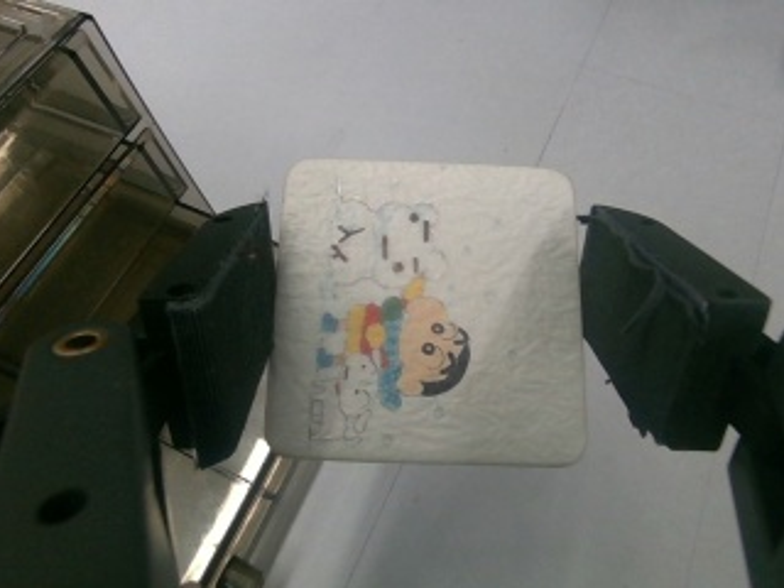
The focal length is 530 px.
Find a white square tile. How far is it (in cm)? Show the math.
Position in the image: (665, 155)
Opposite edges: (555, 137), (769, 201)
Apparent span = sqrt((769 - 555)^2 + (201 - 137)^2) = 223 px
Physical span ≈ 8.8 cm
Depth = focal length * physical span / apparent span = 530 * 8.8 / 223 = 20.9 cm
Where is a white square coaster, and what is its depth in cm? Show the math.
Position in the image: (425, 361)
Opposite edges: (279, 308), (580, 317)
Apparent span = sqrt((580 - 279)^2 + (317 - 308)^2) = 301 px
Physical span ≈ 5.7 cm
Depth = focal length * physical span / apparent span = 530 * 5.7 / 301 = 10.0 cm
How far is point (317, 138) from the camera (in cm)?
23.7
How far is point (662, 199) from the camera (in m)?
0.214
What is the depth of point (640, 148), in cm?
22.6
